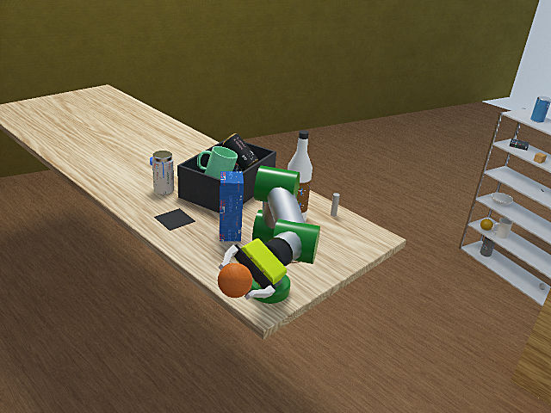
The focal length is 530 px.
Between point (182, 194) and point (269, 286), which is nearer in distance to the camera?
point (269, 286)

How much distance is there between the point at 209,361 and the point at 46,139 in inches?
45.46

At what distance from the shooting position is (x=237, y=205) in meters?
1.514

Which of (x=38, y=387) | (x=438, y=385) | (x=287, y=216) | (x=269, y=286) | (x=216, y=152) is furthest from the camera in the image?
(x=438, y=385)

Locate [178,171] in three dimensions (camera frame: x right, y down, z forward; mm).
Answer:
(-316, -114, 1726)

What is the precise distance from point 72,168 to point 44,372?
3.020ft

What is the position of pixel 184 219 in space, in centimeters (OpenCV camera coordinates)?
(-28.5, 4.2, 165.7)

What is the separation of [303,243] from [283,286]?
0.995 feet

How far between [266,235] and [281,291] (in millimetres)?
172

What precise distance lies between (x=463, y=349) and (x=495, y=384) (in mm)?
215

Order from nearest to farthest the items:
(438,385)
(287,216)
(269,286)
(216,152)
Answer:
(269,286)
(287,216)
(216,152)
(438,385)

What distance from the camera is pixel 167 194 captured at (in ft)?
5.841

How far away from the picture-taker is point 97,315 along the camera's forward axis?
2525 mm

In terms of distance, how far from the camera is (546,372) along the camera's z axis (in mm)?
2215

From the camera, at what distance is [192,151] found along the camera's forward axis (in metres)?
2.092

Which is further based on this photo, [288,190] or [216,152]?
[216,152]

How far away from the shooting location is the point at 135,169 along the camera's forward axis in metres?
1.926

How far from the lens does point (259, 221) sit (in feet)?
4.141

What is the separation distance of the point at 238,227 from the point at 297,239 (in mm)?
495

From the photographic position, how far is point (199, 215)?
1.690 meters

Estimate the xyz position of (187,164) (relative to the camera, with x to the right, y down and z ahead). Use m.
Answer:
(-0.292, -0.138, 1.751)

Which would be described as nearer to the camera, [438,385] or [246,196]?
[246,196]

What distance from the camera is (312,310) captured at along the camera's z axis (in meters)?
2.668
